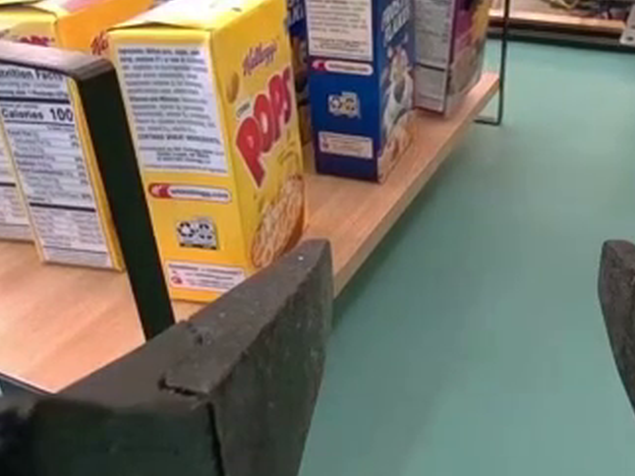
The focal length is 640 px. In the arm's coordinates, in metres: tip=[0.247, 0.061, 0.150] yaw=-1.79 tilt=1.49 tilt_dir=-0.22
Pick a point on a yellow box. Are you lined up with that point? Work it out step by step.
Yellow box: at (201, 52)
Going straight down, the gripper lands: below the picture
Error right in the picture ≈ -0.084 m
Error up in the picture ≈ 0.125 m
Picture right, in the arm's axes = (cos(yaw), sin(yaw)) = (cos(-1.79), sin(-1.79)) = (-0.217, -0.976)
Picture up, in the arm's axes = (-sin(yaw), cos(yaw)) = (0.976, -0.217)
Move = error right · picture right + error up · picture up = -0.084 · (-0.217, -0.976) + 0.125 · (0.976, -0.217) = (0.140, 0.055) m
New position = tip + move = (0.247, 0.061) + (0.140, 0.055) = (0.387, 0.116) m
Length of the move = √(0.140² + 0.055²) = 0.150 m
Lined up (within 0.02 m)? 0.150 ≥ 0.02, so no
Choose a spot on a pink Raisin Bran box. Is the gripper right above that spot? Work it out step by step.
Pink Raisin Bran box: at (451, 24)
Going straight down, the gripper lands: below the picture
Error right in the picture ≈ 0.013 m
Error up in the picture ≈ 0.312 m
Picture right, in the arm's axes = (cos(yaw), sin(yaw)) = (cos(-1.79), sin(-1.79)) = (-0.217, -0.976)
Picture up, in the arm's axes = (-sin(yaw), cos(yaw)) = (0.976, -0.217)
Move = error right · picture right + error up · picture up = 0.013 · (-0.217, -0.976) + 0.312 · (0.976, -0.217) = (0.302, -0.080) m
New position = tip + move = (0.247, 0.061) + (0.302, -0.080) = (0.549, -0.019) m
Length of the move = √(0.302² + (-0.080)²) = 0.312 m
Lined up (within 0.02 m)? 0.312 ≥ 0.02, so no
